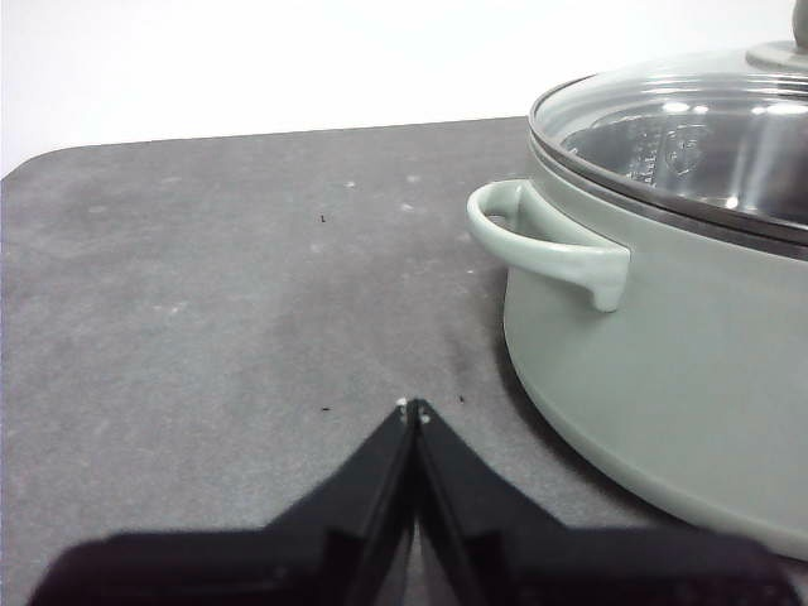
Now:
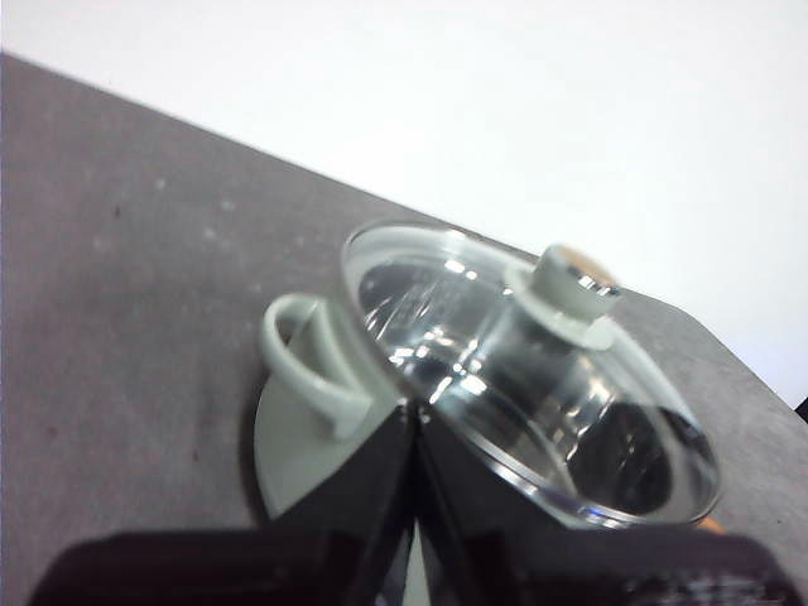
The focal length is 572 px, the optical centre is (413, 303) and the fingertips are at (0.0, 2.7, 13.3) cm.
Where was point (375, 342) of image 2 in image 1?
[607, 177]
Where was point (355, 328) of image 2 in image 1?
[574, 177]
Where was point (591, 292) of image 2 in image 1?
out of view
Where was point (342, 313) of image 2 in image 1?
[553, 173]
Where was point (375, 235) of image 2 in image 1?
[560, 97]
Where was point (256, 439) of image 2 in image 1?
[515, 362]
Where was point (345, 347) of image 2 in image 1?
[571, 206]
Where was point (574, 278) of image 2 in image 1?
out of view
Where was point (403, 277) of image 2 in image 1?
[616, 143]
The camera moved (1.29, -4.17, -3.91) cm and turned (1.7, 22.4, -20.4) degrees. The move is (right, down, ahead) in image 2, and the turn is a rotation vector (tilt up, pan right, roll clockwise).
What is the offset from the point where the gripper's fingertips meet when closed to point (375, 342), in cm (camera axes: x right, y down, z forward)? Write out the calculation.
Same point in image 1: (607, 177)
Lens distortion: small
Corrected for the turn = (607, 177) rotated by (-1.7, -22.4, 20.4) degrees = (407, 234)
Shift in y = 234 − 342 = -108 px
Pixels from centre = 234 − 303 = -69 px
Depth = (focal length × move down − pixels from centre × move ahead) / shift = (572 × (-4.17) − (-69) × (-3.91)) / (-108) = (-2385.24 − 269.79) / (-108) = -2655.03 / (-108) = 24.6 cm
Right of the camera = (x − centre x) × depth / focal length = (375 − 413) × 24.6 / 572 = -1.6 cm
Down from the camera = (y − centre y) × depth / focal length = (342 − 303) × 24.6 / 572 = 1.7 cm
From the fingertips = (right, down, depth) − fingertips = (-1.6, 1.7, 24.6) − (0.0, 2.7, 13.3) = (-1.6, -1.0, 11.3) cm
Is that point where the fingertips would close? no
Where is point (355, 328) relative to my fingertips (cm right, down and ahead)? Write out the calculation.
Same point in image 1: (574, 177)
Lens distortion: small
Corrected for the turn = (574, 177) rotated by (-1.7, -22.4, 20.4) degrees = (379, 222)
Shift in y = 222 − 328 = -106 px
Pixels from centre = 222 − 303 = -81 px
Depth = (focal length × move down − pixels from centre × move ahead) / shift = (572 × (-4.17) − (-81) × (-3.91)) / (-106) = (-2385.24 − 316.71) / (-106) = -2701.95 / (-106) = 25.5 cm
Right of the camera = (x − centre x) × depth / focal length = (355 − 413) × 25.5 / 572 = -2.6 cm
Down from the camera = (y − centre y) × depth / focal length = (328 − 303) × 25.5 / 572 = 1.1 cm
From the fingertips = (right, down, depth) − fingertips = (-2.6, 1.1, 25.5) − (0.0, 2.7, 13.3) = (-2.6, -1.6, 12.2) cm
Is that point where the fingertips would close? no
